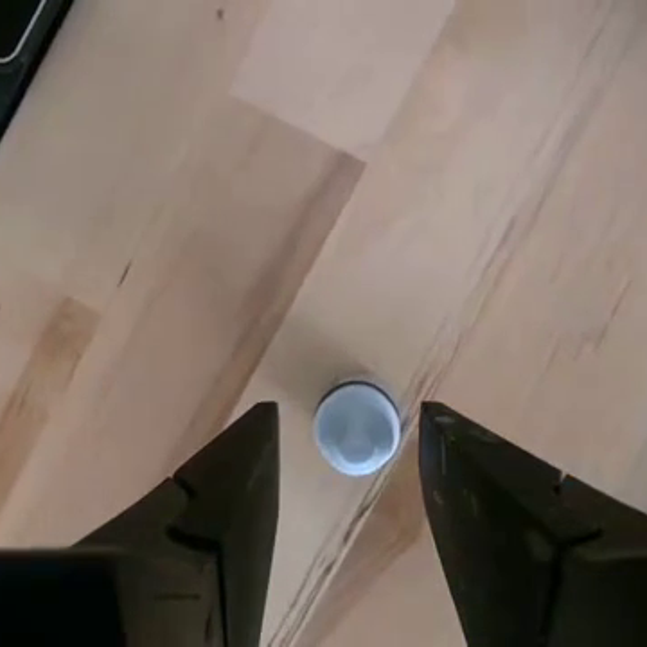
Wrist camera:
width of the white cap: 0.019 m
